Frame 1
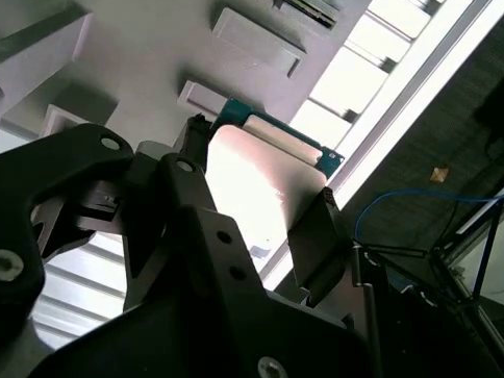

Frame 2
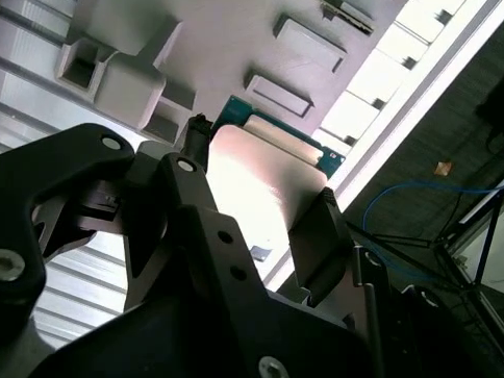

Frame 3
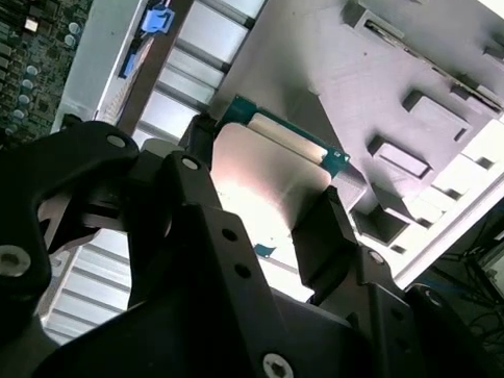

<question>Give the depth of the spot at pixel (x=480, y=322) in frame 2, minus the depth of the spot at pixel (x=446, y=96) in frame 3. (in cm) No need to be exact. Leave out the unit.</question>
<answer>80</answer>
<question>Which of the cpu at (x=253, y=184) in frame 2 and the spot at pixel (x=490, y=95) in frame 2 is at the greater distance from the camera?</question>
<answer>spot at pixel (x=490, y=95) in frame 2</answer>
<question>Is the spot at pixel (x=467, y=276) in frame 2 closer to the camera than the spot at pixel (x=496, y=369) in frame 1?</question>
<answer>No.</answer>
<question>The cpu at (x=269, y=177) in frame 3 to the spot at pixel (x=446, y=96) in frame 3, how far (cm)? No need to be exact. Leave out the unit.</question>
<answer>27</answer>
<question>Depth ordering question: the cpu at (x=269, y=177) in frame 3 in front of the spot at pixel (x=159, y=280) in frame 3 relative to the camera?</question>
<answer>No.</answer>
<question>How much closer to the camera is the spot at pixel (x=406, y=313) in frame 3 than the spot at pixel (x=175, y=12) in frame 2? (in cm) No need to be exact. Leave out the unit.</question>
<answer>21</answer>
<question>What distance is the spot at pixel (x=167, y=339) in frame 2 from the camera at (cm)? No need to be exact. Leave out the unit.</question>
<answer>7</answer>
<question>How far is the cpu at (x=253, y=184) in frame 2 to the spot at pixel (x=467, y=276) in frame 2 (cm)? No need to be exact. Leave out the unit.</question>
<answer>131</answer>
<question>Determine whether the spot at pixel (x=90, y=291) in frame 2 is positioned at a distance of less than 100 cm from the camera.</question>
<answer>Yes.</answer>
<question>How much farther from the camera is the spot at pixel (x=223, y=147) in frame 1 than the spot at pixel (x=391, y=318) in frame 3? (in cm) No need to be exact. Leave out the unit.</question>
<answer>5</answer>
